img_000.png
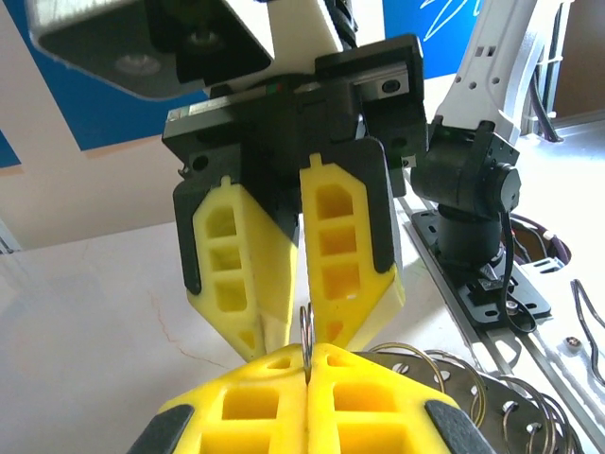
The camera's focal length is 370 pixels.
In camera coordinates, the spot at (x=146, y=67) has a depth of 90 mm.
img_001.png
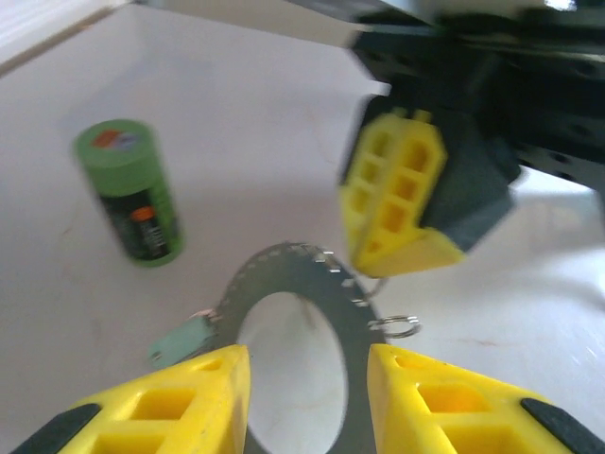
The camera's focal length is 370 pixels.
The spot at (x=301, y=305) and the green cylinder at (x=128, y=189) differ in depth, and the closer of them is the green cylinder at (x=128, y=189).
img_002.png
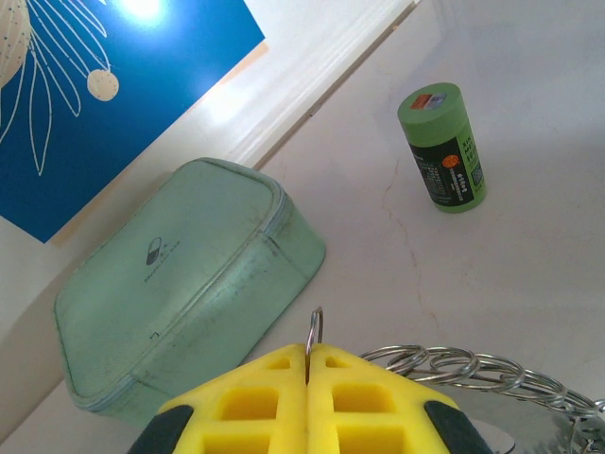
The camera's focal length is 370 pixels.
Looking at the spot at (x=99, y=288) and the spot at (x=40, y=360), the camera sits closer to the spot at (x=99, y=288).
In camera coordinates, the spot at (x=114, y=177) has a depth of 486 mm.
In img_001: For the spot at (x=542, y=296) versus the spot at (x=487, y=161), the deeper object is the spot at (x=542, y=296).
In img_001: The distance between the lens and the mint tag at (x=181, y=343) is 261 mm.
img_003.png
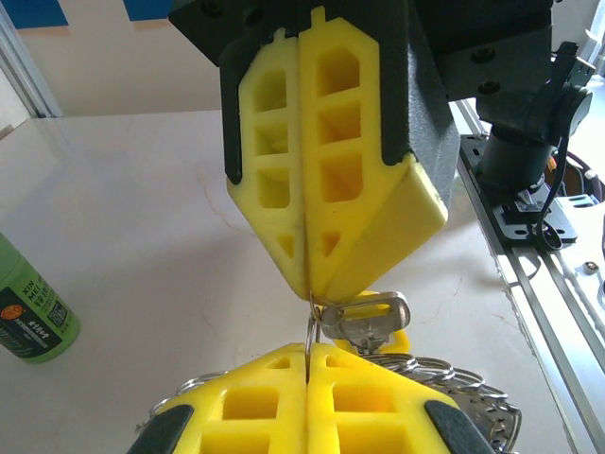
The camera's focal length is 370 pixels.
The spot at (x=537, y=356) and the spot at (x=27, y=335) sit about 384 mm from each other.
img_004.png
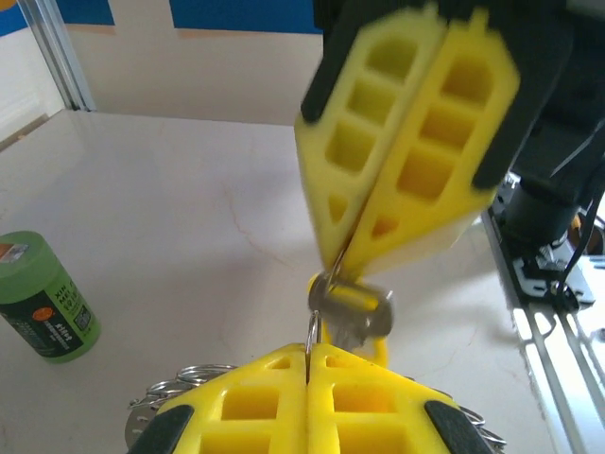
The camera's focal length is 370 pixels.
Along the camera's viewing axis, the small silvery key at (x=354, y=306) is 94 mm out.
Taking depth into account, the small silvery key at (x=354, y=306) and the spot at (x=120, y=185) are 495 mm apart.
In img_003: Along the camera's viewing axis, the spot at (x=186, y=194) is 461 mm out.
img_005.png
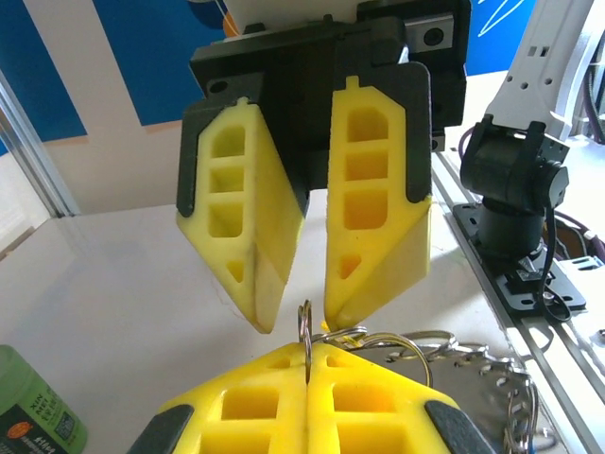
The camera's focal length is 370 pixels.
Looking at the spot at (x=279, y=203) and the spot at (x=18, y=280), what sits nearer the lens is the spot at (x=279, y=203).
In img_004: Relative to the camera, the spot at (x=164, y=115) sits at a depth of 761 mm.
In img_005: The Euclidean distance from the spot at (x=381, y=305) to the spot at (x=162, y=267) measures 474 mm.
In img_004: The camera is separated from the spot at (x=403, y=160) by 85 mm.
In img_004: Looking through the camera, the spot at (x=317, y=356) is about 82 mm away.
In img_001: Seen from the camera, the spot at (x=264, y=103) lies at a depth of 465 mm.
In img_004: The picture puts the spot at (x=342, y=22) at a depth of 91 mm.
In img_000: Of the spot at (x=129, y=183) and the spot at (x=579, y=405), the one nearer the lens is the spot at (x=579, y=405).
